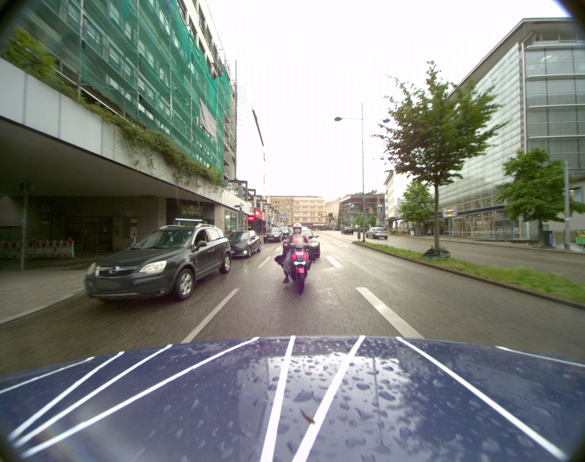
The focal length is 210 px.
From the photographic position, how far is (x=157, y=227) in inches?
626

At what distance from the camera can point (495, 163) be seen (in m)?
26.4

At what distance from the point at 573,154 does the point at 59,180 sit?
1808 inches

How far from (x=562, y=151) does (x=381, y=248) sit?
28.9m

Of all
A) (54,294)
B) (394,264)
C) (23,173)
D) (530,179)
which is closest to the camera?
(54,294)

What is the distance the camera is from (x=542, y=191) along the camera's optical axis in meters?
14.5

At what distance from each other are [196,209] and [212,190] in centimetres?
232

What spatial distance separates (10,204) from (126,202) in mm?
9184

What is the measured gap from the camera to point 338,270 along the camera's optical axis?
25.7 feet

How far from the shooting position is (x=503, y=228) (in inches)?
1046

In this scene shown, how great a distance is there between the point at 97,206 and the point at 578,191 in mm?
41801

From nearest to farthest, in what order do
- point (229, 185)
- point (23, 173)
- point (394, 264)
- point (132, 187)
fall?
point (394, 264), point (23, 173), point (132, 187), point (229, 185)

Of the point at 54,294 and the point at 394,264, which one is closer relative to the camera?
the point at 54,294

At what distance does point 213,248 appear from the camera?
6.36 m

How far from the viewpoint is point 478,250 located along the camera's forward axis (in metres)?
13.8

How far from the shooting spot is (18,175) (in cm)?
1031

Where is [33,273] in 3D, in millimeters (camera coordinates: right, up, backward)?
(-11108, -1713, -8765)

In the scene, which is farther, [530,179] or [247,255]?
[530,179]

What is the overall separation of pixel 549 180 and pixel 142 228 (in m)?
29.6

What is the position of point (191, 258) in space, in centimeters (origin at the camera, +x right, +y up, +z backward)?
(-251, -62, -506)

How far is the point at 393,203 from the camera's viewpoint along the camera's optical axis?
73.2 m

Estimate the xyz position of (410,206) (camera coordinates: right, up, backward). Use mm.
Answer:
(17692, 4124, -31101)

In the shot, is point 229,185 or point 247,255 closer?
point 247,255
